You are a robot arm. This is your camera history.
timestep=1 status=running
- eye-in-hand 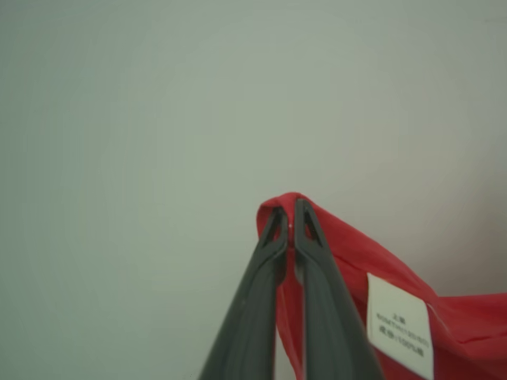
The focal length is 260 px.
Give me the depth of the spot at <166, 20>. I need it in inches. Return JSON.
{"result_in": 13.2}
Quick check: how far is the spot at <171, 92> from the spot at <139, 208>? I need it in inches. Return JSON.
{"result_in": 6.2}
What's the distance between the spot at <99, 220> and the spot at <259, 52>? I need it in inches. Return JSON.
{"result_in": 10.9}
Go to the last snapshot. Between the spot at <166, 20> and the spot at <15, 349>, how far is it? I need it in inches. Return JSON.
{"result_in": 15.1}
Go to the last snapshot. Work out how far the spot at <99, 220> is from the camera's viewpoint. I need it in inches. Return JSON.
{"result_in": 10.4}
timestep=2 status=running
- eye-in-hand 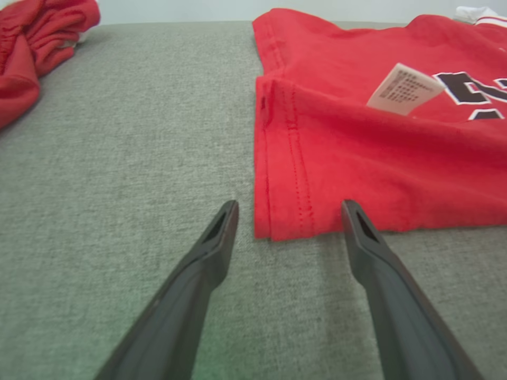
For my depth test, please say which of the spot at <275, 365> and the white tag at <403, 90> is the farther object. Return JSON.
{"result": "white tag at <403, 90>"}
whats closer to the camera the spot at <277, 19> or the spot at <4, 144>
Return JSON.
{"result": "spot at <4, 144>"}
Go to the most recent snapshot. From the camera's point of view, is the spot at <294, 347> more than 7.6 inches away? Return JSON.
{"result": false}
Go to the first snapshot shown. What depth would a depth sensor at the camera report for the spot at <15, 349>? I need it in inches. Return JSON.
{"result_in": 9.0}
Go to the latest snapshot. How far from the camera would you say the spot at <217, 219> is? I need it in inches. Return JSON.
{"result_in": 3.7}
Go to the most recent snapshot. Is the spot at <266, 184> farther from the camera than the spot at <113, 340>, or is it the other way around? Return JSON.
{"result": "spot at <266, 184>"}
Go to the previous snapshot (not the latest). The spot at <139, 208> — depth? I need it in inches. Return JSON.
{"result_in": 10.5}
